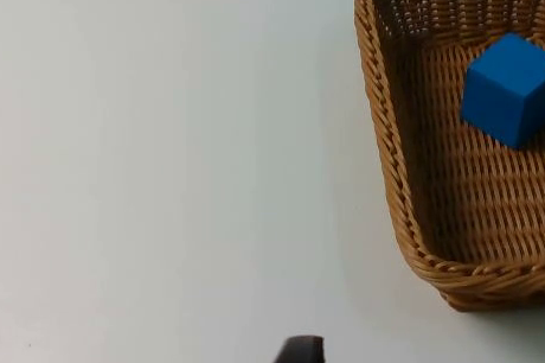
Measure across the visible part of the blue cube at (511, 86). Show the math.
Physical span: about 7.1 cm
Opposite edges: (488, 133), (533, 45)
Apparent span = sqrt((533 - 488)^2 + (133 - 45)^2) = 99 px
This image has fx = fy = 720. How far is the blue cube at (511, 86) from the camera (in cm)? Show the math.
Depth = focal length * physical span / apparent span = 720 * 7.1 / 99 = 51.6 cm
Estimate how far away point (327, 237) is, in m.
0.49
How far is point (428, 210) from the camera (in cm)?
49.6
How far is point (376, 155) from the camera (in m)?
0.55
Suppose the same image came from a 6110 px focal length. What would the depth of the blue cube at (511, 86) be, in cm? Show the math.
Depth = focal length * physical span / apparent span = 6110 * 7.1 / 99 = 438.2 cm
